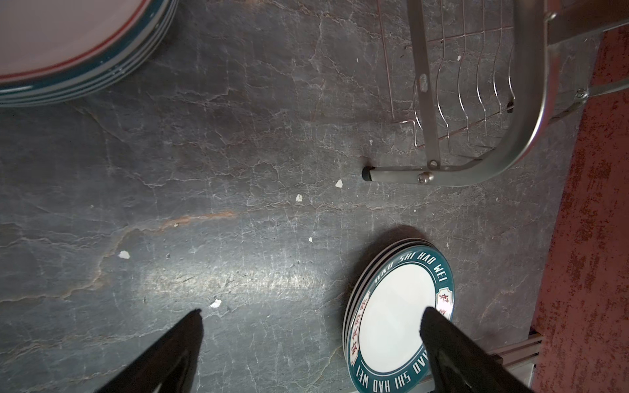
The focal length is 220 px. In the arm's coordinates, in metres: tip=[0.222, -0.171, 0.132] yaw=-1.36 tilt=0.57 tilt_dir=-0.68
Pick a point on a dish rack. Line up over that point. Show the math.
Dish rack: at (486, 55)
Going straight down, the gripper lands at: (252, 238)
Gap right in the picture ≈ 0.342 m
Gap up in the picture ≈ 0.214 m
Picture right, in the arm's axes = (cos(yaw), sin(yaw)) = (cos(-1.36), sin(-1.36)) = (0.209, -0.978)
Picture up, in the arm's axes = (-sin(yaw), cos(yaw)) = (0.978, 0.209)
Move = gap right × picture right + gap up × picture up = 0.342 × (0.209, -0.978) + 0.214 × (0.978, 0.209) = (0.281, -0.290) m
Target = tip + move = (0.222, -0.171) + (0.281, -0.290) = (0.503, -0.461) m
Length of the move = √(0.281² + (-0.290)²) = 0.404 m
Lined up before moving (within 0.02 m)? 0.404 ≥ 0.02, so no
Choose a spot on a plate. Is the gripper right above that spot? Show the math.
Plate: at (411, 283)
Going straight down, the gripper lands at: (252, 238)
Gap right in the picture ≈ 0.203 m
Gap up in the picture ≈ -0.082 m
Picture right, in the arm's axes = (cos(yaw), sin(yaw)) = (cos(-1.36), sin(-1.36)) = (0.209, -0.978)
Picture up, in the arm's axes = (-sin(yaw), cos(yaw)) = (0.978, 0.209)
Move = gap right × picture right + gap up × picture up = 0.203 × (0.209, -0.978) + (-0.082) × (0.978, 0.209) = (-0.038, -0.216) m
Target = tip + move = (0.222, -0.171) + (-0.038, -0.216) = (0.184, -0.387) m
Length of the move = √((-0.038)² + (-0.216)²) = 0.219 m
Lined up (within 0.02 m)? 0.219 ≥ 0.02, so no
